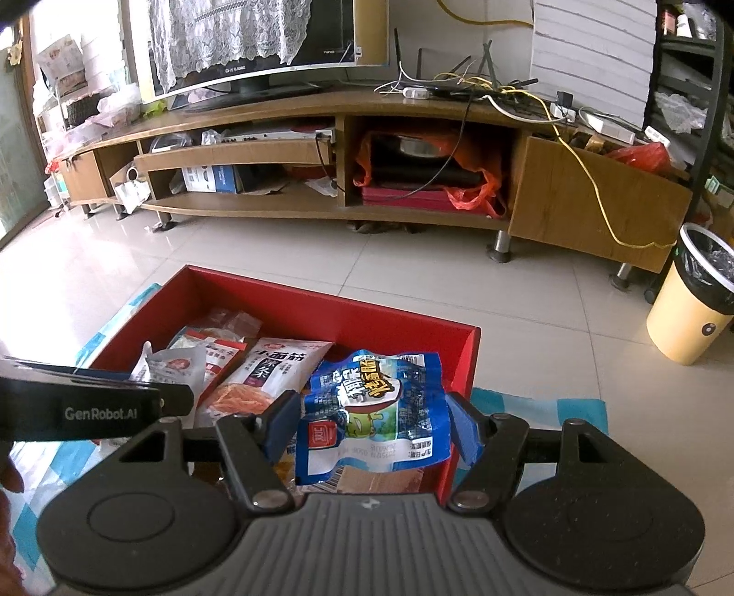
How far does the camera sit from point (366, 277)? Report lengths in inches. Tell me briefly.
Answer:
From the viewpoint of this photo, point (366, 277) is 32.4 inches away.
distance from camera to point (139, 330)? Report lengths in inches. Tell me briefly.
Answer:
Point (139, 330) appears at a camera distance of 10.3 inches.
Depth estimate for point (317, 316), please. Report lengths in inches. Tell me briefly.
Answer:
The estimated depth of point (317, 316) from the camera is 11.4 inches.
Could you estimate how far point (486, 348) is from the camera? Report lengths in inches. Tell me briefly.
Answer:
The distance from the camera to point (486, 348) is 26.0 inches.
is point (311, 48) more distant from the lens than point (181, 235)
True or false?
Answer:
False.
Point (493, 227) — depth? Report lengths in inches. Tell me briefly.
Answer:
The depth of point (493, 227) is 29.9 inches.
